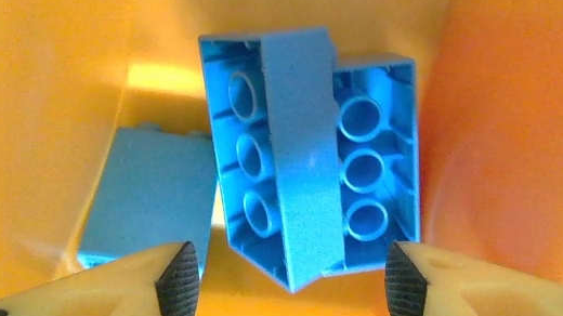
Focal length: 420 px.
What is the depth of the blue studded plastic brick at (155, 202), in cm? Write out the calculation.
Physical size ≈ 3.2 cm
Edge pixels: (96, 195), (211, 209)
Size in the image = sqrt((211 - 96)^2 + (209 - 195)^2) = 116 px
Distance = focal length * physical size / size in the image = 420 * 3.2 / 116 = 11.6 cm
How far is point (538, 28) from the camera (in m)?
0.10
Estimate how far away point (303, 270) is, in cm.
10.4
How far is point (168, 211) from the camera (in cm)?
11.7
